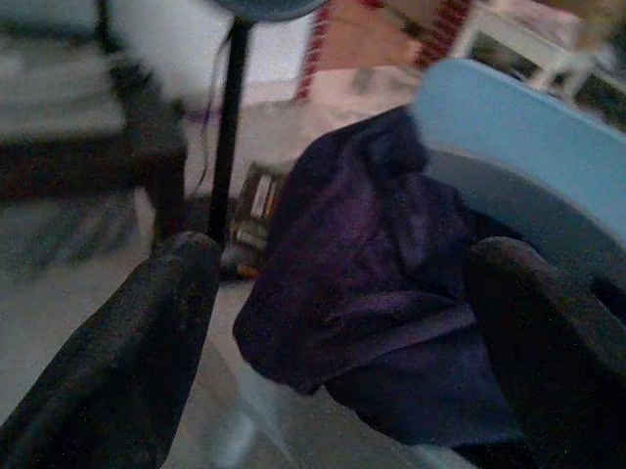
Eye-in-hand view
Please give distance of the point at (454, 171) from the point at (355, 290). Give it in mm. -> 264 mm.
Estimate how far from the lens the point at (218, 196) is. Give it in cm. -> 91 cm.
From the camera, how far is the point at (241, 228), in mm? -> 865 mm.
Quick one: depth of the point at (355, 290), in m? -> 0.23 m.
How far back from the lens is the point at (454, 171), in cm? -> 43 cm.
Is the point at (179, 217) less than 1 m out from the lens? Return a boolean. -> True
